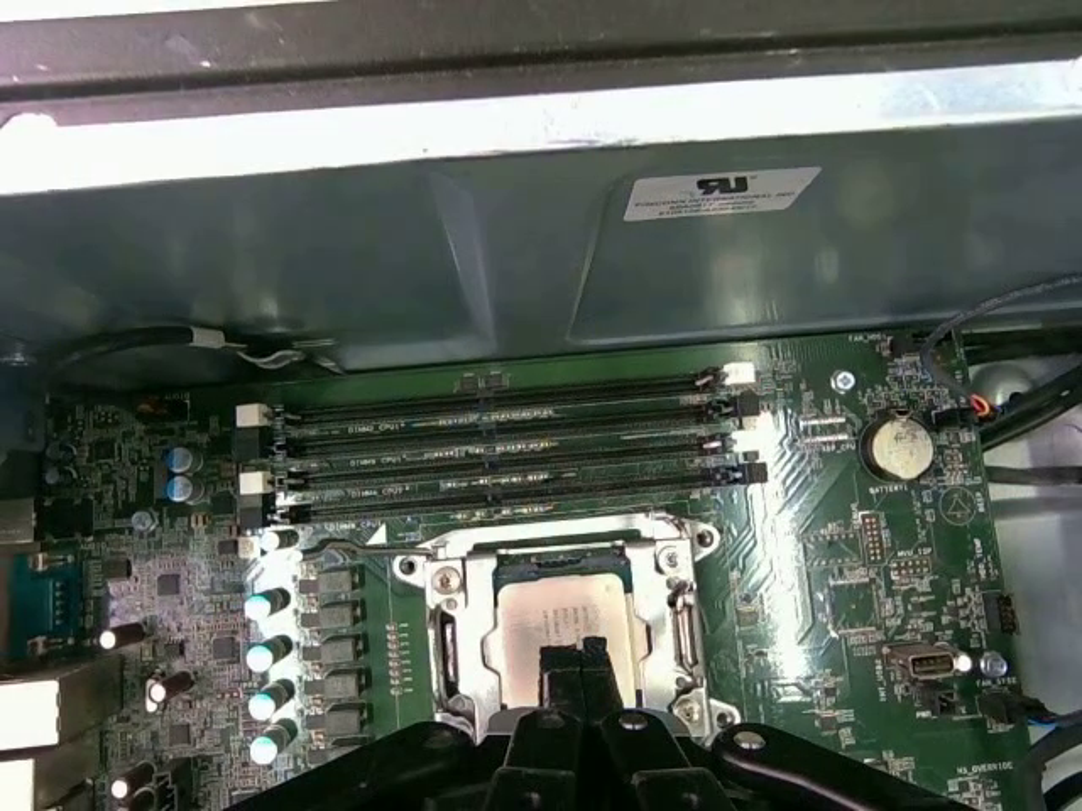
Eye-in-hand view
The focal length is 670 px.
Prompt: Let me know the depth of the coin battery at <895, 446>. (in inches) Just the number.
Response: 8.4

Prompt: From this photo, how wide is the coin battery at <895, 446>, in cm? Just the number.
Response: 2.3

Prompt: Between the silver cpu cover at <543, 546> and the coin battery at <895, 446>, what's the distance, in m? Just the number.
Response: 0.117

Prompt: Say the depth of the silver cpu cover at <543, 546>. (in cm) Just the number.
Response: 20.9

